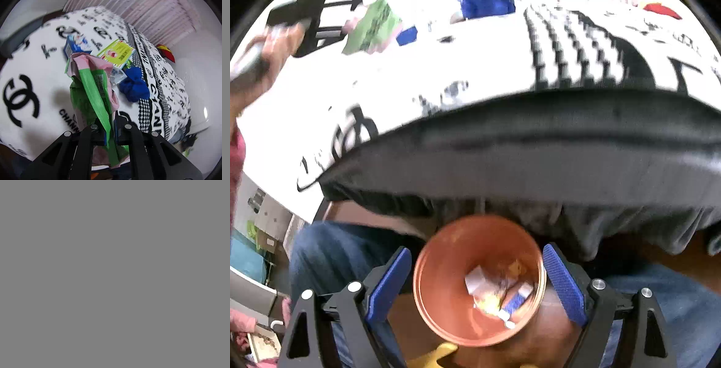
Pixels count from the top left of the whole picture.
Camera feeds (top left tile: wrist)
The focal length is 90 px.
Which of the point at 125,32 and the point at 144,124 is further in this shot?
the point at 125,32

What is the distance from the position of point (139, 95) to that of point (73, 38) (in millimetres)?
235

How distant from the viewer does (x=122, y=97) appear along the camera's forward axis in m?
0.266

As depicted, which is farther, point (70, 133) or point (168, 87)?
point (168, 87)

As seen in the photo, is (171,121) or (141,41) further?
(141,41)

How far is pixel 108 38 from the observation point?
1.292ft

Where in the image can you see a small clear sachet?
[118,77]

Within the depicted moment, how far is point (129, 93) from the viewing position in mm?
245

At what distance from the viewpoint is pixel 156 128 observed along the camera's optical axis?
1.095ft

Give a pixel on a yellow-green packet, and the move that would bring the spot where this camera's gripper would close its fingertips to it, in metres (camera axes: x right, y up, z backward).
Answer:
[118,53], offset (0.021, 0.156, -0.134)

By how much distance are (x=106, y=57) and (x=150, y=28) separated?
2.239 meters

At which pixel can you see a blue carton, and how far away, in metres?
(75, 47), 0.171 metres

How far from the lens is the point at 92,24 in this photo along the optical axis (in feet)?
1.226

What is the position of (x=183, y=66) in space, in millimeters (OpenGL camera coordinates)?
(1737, 578, -1464)

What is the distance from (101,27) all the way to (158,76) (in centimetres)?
58.5

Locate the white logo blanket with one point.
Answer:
(34, 69)

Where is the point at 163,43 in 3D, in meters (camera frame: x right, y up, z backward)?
(1.523, 1.367, -1.879)

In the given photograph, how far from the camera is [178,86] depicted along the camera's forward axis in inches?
34.23

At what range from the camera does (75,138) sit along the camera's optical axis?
0.063m

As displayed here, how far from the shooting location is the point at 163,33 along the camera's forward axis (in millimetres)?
1630

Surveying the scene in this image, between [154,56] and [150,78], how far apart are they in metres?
0.569
